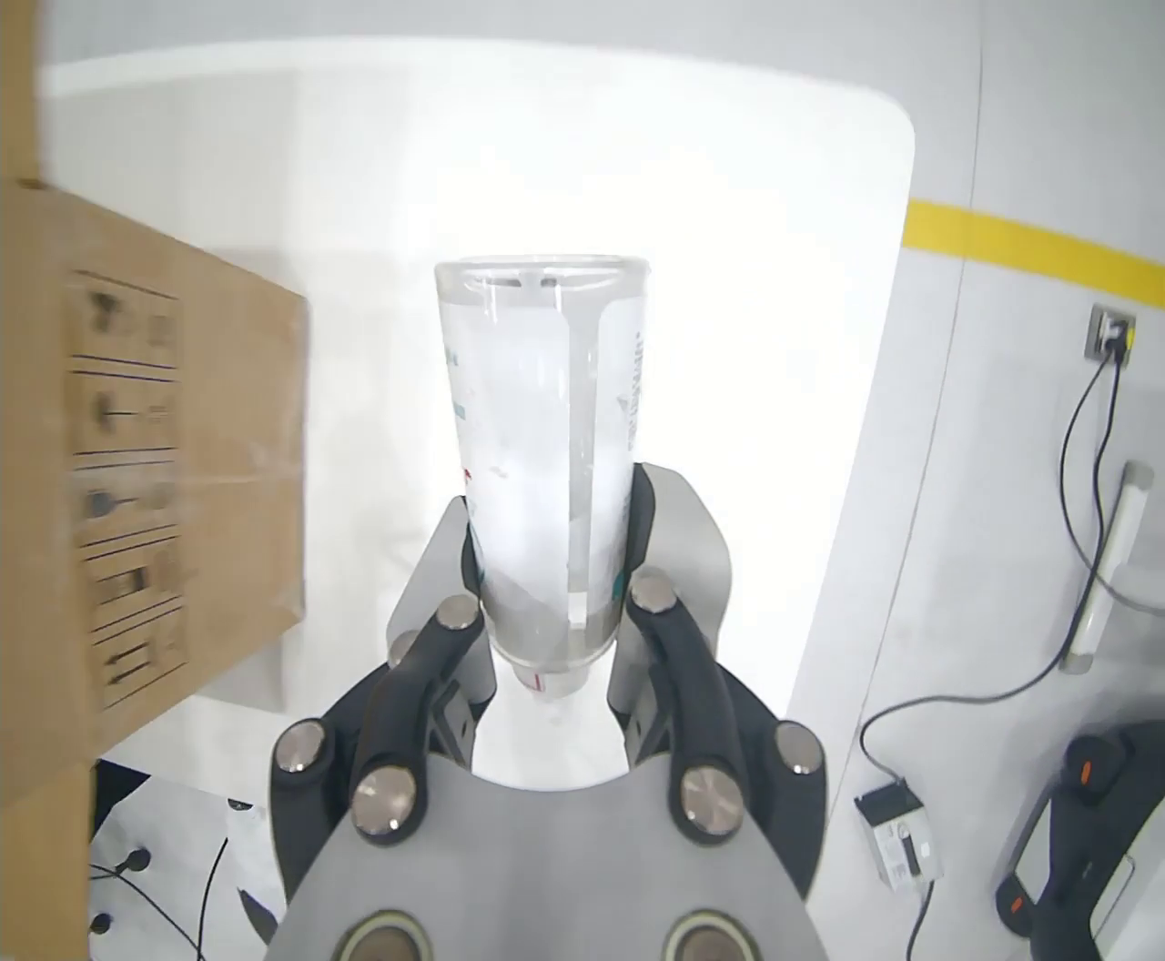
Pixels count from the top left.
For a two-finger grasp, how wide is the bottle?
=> Approximately 0.035 m.
